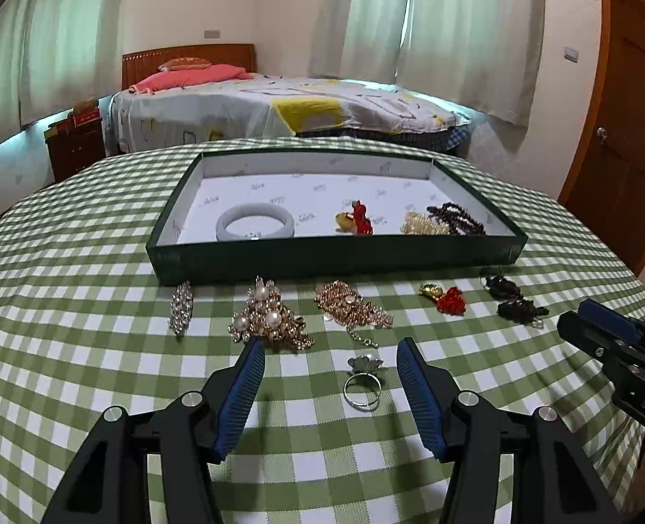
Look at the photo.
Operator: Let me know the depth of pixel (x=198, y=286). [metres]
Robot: Pixel (x=198, y=286) has a depth from the camera of 0.187 metres.
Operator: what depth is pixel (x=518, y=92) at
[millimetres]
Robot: Measured from the camera, pixel (x=518, y=92) is 1083 millimetres away.
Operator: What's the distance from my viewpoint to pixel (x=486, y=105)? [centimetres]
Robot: Pixel (x=486, y=105) appears at a camera distance of 128.0 centimetres.
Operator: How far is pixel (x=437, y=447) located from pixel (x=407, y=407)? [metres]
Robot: The vector from pixel (x=437, y=447) to pixel (x=407, y=407) has a length of 0.076 metres.
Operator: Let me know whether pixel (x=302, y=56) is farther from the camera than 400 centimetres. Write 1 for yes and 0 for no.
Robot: 0
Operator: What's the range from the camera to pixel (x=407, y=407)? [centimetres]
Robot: Relative to the camera, pixel (x=407, y=407) sits at a depth of 13.0 centimetres.
